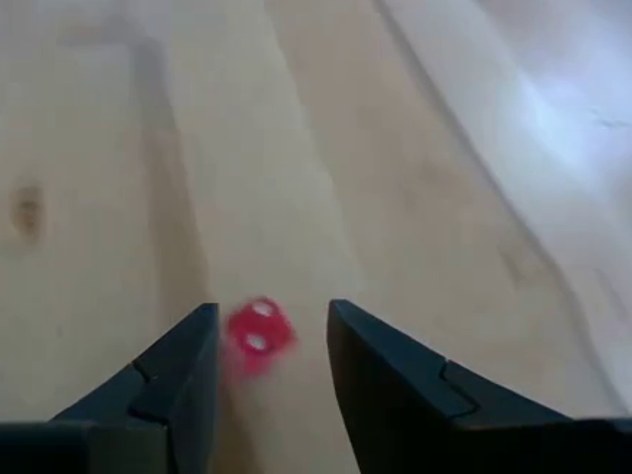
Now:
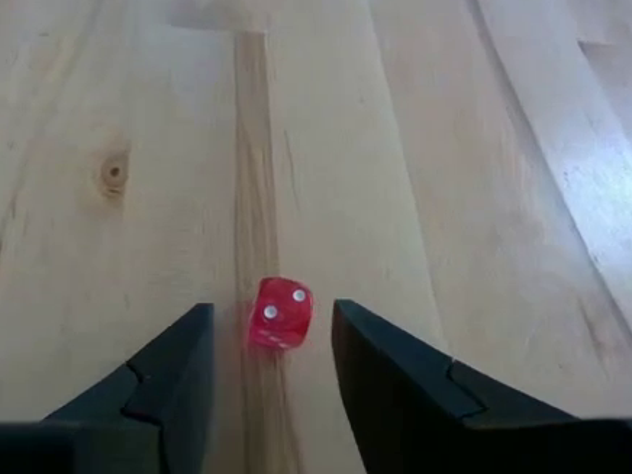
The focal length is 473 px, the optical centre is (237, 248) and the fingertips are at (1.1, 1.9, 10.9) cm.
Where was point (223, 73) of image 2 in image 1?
[125, 87]
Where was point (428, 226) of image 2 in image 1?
[349, 206]
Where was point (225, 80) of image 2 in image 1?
[128, 94]
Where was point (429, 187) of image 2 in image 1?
[346, 167]
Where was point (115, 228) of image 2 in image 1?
[38, 261]
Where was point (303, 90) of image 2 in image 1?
[208, 91]
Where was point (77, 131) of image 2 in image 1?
out of view
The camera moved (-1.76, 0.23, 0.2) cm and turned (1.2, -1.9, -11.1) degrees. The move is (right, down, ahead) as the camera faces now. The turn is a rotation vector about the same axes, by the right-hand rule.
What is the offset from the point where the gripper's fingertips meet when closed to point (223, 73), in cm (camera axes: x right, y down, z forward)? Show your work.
Same point in image 1: (125, 87)
Lens distortion: small
With the camera's turn undone = (125, 87) rotated by (-1.2, 1.9, 11.1) degrees = (174, 82)
Disparity in x = 174 - 223 = -49 px
Pixels from centre = 174 - 237 = -63 px
Depth = (focal length * move right - pixels from centre * move ahead) / disparity = (473 * (-1.76) - (-63) * 0.2) / (-49) = (-832.48 - (-12.6)) / (-49) = -819.88 / (-49) = 16.7 cm
Right of the camera = (x - centre x) * depth / focal length = (223 - 237) * 16.7 / 473 = -0.5 cm
Down from the camera = (y - centre y) * depth / focal length = (73 - 248) * 16.7 / 473 = -6.2 cm
Offset = (right, down, depth) - fingertips = (-0.5, -6.2, 16.7) - (1.1, 1.9, 10.9) = (-1.6, -8.1, 5.8) cm
Between the fingers? no
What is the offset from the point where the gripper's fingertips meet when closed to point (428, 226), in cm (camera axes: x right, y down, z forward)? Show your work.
Same point in image 1: (349, 206)
Lens distortion: small
With the camera's turn undone = (349, 206) rotated by (-1.2, 1.9, 11.1) degrees = (371, 240)
Disparity in x = 371 - 428 = -57 px
Pixels from centre = 371 - 237 = 134 px
Depth = (focal length * move right - pixels from centre * move ahead) / disparity = (473 * (-1.76) - 134 * 0.2) / (-57) = (-832.48 - 26.8) / (-57) = -859.28 / (-57) = 15.1 cm
Right of the camera = (x - centre x) * depth / focal length = (428 - 237) * 15.1 / 473 = 6.1 cm
Down from the camera = (y - centre y) * depth / focal length = (226 - 248) * 15.1 / 473 = -0.7 cm
Offset = (right, down, depth) - fingertips = (6.1, -0.7, 15.1) - (1.1, 1.9, 10.9) = (5.0, -2.6, 4.2) cm
Between the fingers? no
